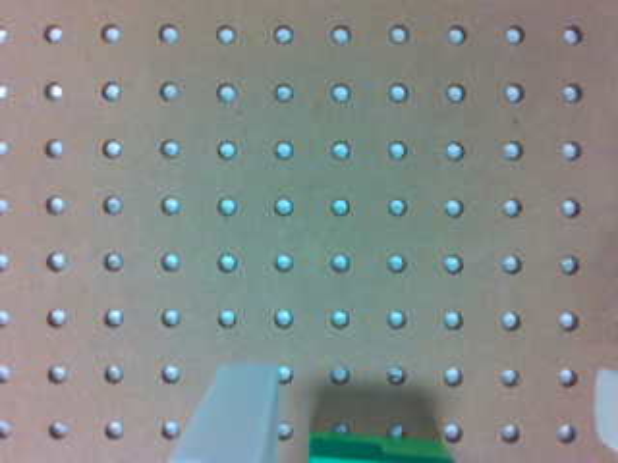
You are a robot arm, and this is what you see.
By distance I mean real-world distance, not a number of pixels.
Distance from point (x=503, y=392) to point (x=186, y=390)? 5.5 in
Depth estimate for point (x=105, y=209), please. 10.4 in
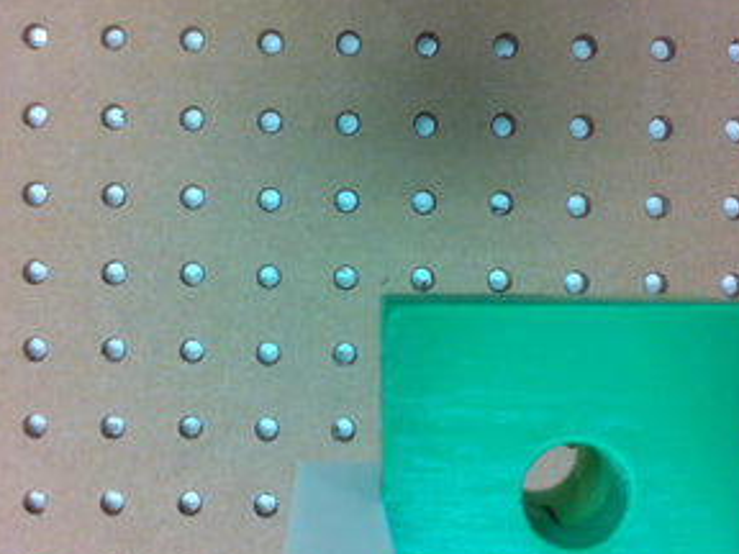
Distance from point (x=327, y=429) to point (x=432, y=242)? 2.8 in
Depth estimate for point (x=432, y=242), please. 10.1 in
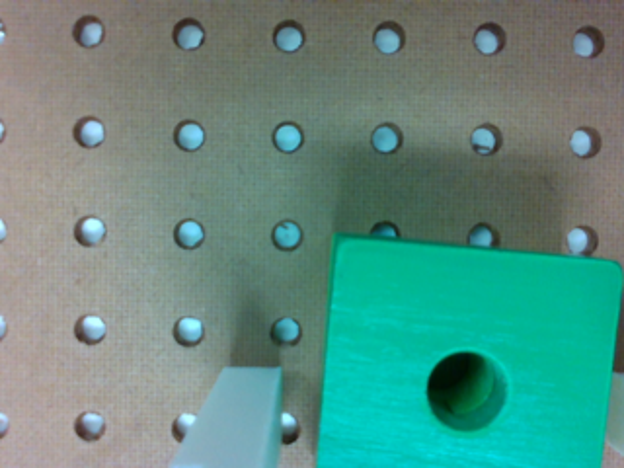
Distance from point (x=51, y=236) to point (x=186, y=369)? 1.9 in
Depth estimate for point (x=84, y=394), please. 6.1 in
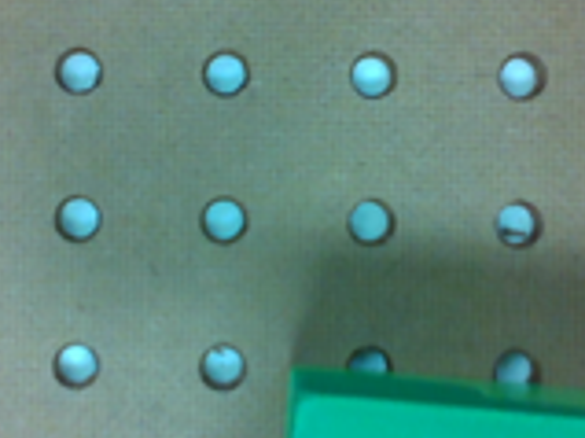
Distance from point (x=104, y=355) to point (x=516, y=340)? 2.8 in
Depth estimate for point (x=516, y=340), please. 7.7 in
